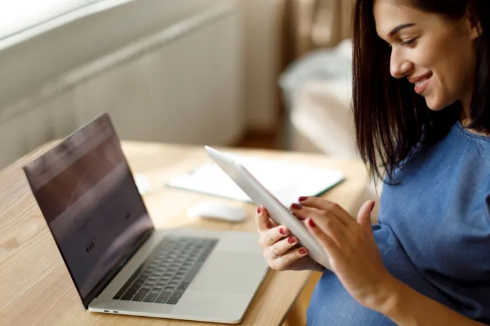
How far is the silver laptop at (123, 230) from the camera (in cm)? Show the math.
Edge pixels: (34, 159), (238, 324)
Real span ≈ 37.2 cm
Span in the image = sqrt((238 - 34)^2 + (324 - 159)^2) = 262 px
Focal length ≈ 1050 px
Distance from the camera = focal length * real span / span in the image = 1050 * 37.2 / 262 = 149.1 cm
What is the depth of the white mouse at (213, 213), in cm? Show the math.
Edge pixels: (187, 210), (247, 217)
Real span ≈ 10.3 cm
Span in the image = sqrt((247 - 187)^2 + (217 - 210)^2) = 60 px
Distance from the camera = focal length * real span / span in the image = 1050 * 10.3 / 60 = 180.2 cm
